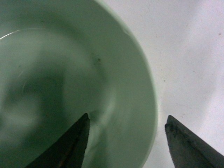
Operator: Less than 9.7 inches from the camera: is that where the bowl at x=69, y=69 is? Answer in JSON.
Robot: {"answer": true}
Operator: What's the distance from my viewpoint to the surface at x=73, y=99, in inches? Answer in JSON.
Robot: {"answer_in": 4.2}
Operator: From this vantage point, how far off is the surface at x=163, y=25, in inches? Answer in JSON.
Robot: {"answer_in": 4.4}
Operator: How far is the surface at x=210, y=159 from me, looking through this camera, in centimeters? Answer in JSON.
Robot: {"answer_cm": 6.4}
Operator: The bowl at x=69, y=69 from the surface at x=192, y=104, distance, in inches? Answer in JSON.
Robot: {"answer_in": 4.1}
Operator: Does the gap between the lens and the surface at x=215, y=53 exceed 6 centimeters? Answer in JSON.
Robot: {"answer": true}
